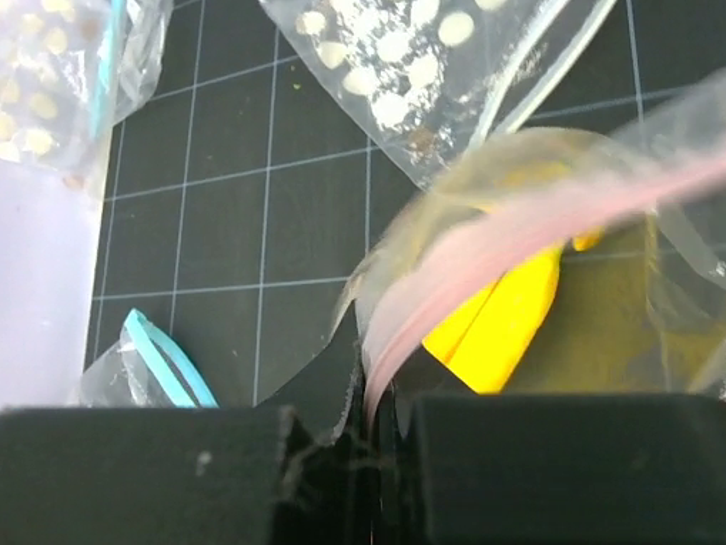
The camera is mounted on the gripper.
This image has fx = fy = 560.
Which is farther from the spot the photo was taken from, the surface at column 452, row 19 or the surface at column 77, row 271? the surface at column 77, row 271
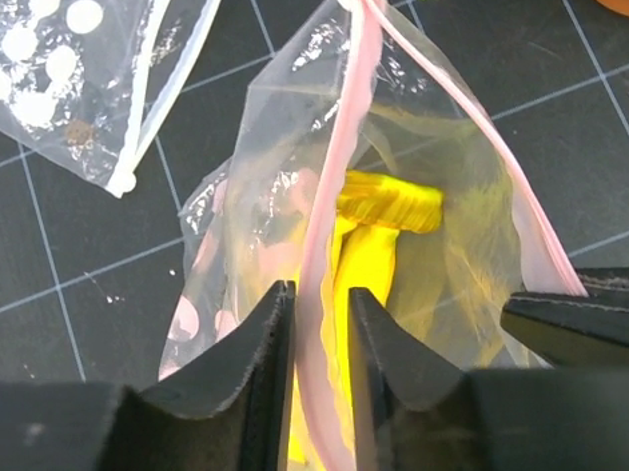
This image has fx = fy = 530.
Which is farther from the spot the photo was taken from, the surface at column 111, row 451 or the surface at column 290, row 295? the surface at column 290, row 295
